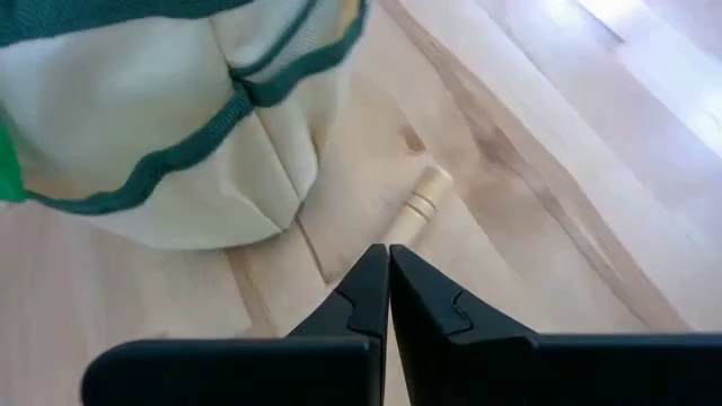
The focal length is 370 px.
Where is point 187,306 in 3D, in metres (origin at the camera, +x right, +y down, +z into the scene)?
(-0.093, 0.057, 0.198)

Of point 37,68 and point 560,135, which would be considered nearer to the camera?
point 37,68

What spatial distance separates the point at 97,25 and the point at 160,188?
0.055 m

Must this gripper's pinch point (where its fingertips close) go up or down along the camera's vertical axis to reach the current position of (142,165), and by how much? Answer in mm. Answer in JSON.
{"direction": "up", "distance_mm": 30}

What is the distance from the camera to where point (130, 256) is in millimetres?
212

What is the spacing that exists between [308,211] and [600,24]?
222 mm

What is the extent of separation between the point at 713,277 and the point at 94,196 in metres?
0.268

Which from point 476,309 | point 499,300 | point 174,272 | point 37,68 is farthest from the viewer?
point 174,272

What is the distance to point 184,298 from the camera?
0.657 feet

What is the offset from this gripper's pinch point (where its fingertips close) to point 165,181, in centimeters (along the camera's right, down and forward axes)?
(-7.8, -2.5, 1.9)

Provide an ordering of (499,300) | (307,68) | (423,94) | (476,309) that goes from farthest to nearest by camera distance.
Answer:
(423,94), (499,300), (307,68), (476,309)

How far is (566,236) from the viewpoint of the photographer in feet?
0.624

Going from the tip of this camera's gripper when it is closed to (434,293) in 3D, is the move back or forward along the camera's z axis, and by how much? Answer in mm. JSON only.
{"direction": "back", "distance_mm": 34}

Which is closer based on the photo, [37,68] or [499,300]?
[37,68]

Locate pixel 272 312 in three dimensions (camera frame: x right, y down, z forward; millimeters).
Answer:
(-45, 59, 192)

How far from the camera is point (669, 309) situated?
6.81 inches

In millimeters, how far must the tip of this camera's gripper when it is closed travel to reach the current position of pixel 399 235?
76

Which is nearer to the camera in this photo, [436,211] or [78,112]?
[78,112]

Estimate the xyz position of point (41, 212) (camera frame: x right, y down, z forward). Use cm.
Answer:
(-20.0, 0.7, 22.9)

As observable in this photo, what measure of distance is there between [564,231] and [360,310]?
164mm

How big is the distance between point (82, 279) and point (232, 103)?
0.166 meters

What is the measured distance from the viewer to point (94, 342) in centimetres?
19.7

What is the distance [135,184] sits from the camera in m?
0.124

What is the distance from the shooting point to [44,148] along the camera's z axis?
0.349 feet

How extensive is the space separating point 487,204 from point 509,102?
0.226 feet

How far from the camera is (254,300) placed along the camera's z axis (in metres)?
0.196

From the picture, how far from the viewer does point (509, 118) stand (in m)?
0.218
